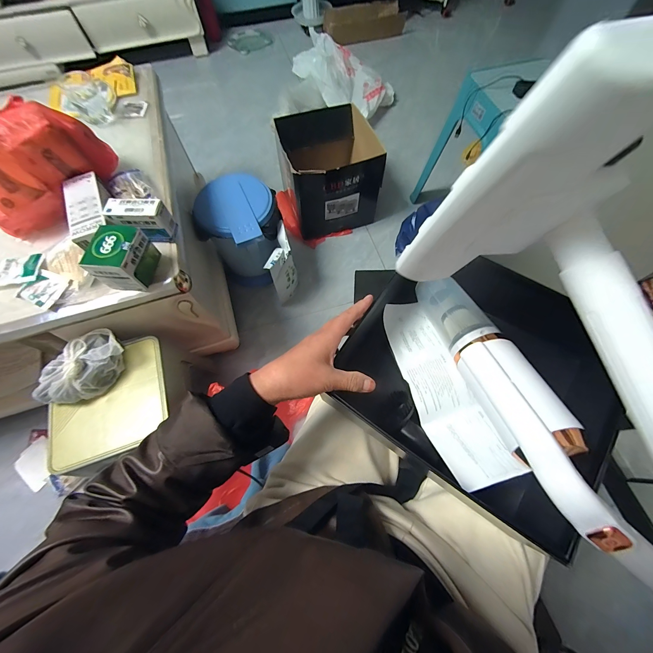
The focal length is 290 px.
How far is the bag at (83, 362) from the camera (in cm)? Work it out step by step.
Edge pixels: (111, 331), (42, 404)
Physical size ≈ 20.6 cm
Size in the image = √((111 − 42)² + (404 − 331)²) = 100 px
Distance = focal length × physical size / size in the image = 290 × 20.6 / 100 = 59.7 cm
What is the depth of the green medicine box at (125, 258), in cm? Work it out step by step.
Edge pixels: (90, 240), (154, 278)
Physical size ≈ 13.6 cm
Size in the image = √((154 − 90)² + (278 − 240)²) = 74 px
Distance = focal length × physical size / size in the image = 290 × 13.6 / 74 = 53.3 cm
